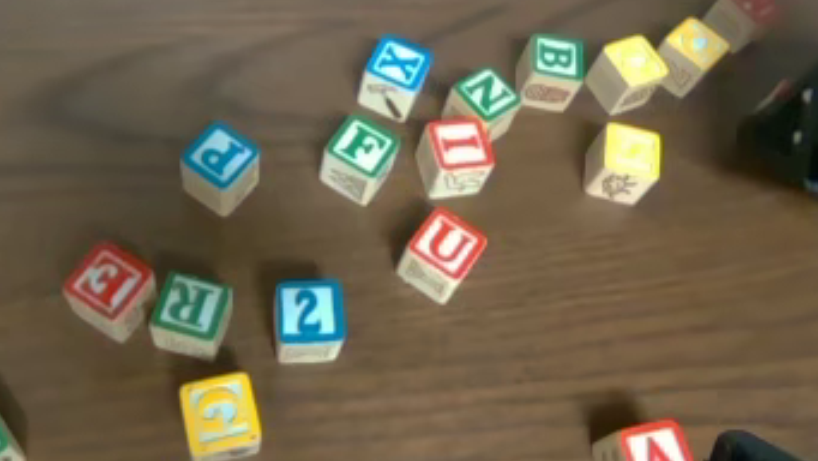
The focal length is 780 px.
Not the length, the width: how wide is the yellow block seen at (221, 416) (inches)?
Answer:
1.2 inches
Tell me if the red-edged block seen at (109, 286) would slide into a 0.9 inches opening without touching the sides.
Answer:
Nope
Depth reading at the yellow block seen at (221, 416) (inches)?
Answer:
12.9 inches
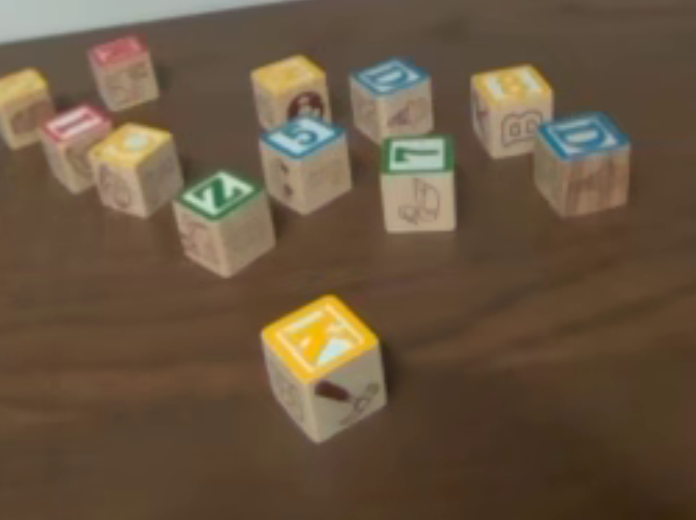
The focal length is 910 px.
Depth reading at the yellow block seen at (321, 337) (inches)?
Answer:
11.9 inches
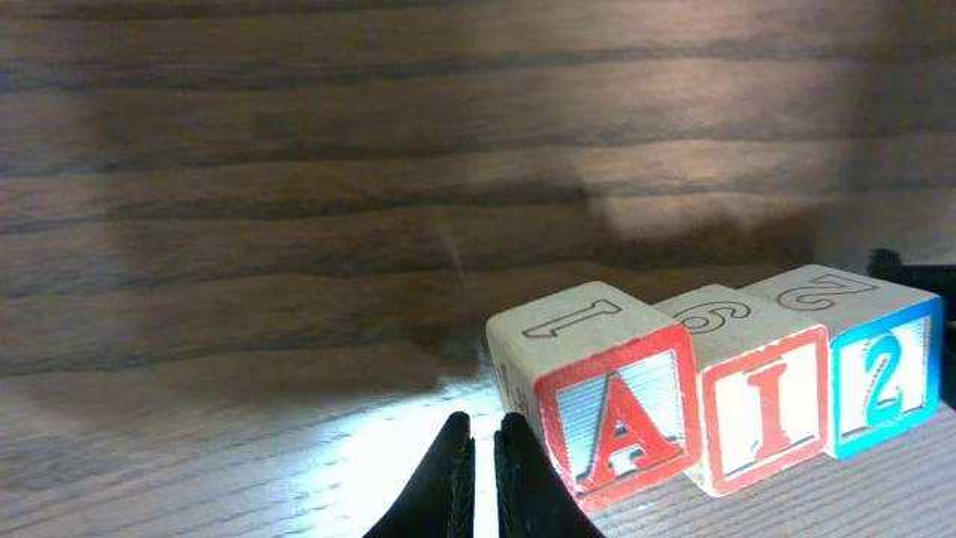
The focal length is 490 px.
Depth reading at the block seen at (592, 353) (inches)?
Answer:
3.2 inches
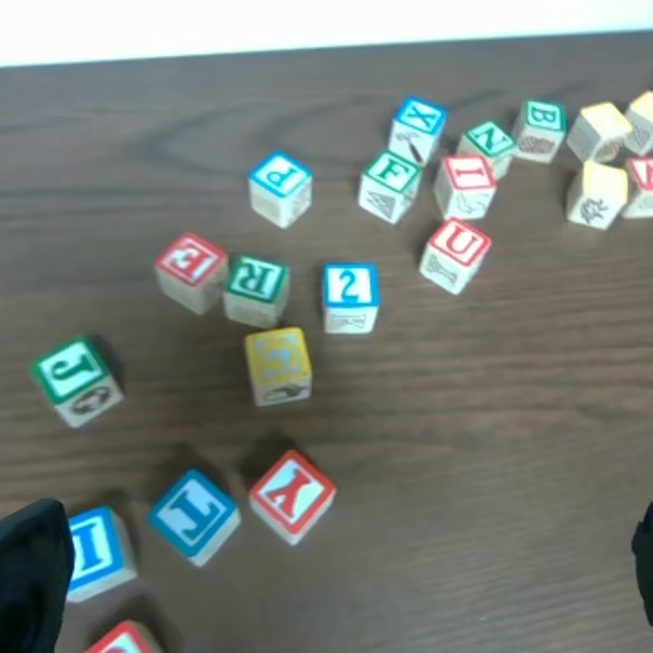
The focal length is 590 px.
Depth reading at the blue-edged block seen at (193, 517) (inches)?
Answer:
10.5 inches
